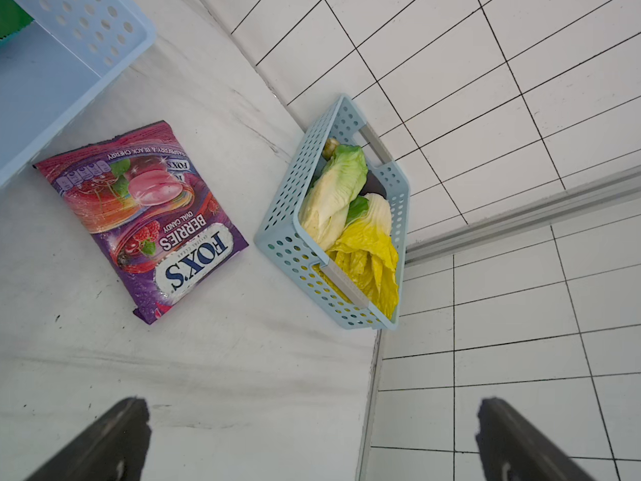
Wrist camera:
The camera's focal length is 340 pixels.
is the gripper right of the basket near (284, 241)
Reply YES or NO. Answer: YES
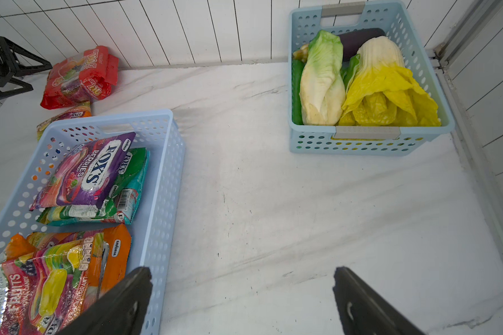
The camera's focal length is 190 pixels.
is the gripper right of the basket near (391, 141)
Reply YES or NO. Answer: NO
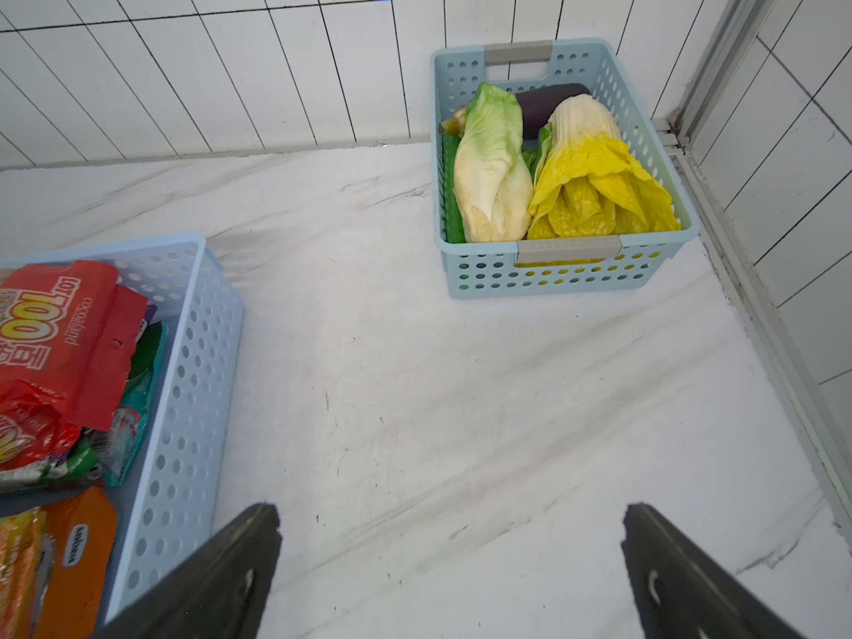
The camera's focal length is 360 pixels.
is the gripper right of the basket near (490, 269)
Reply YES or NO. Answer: NO
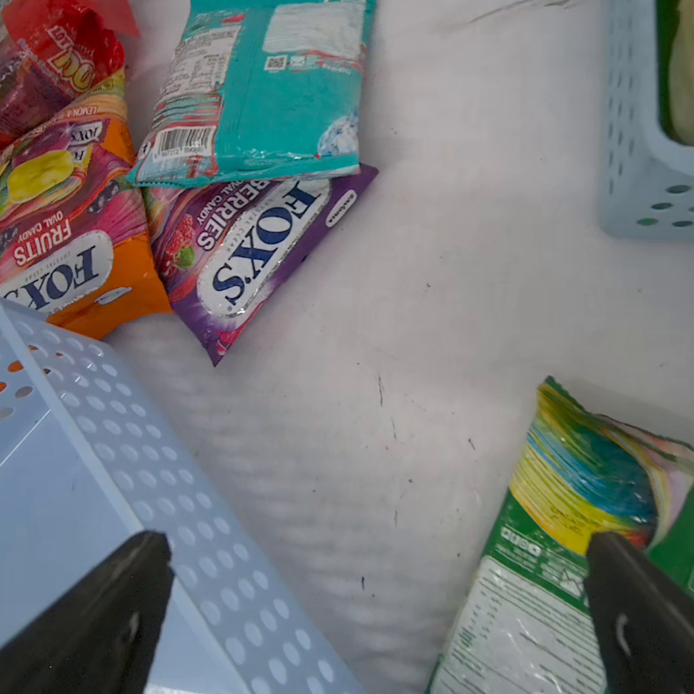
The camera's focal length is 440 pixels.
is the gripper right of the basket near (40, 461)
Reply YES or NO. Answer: YES
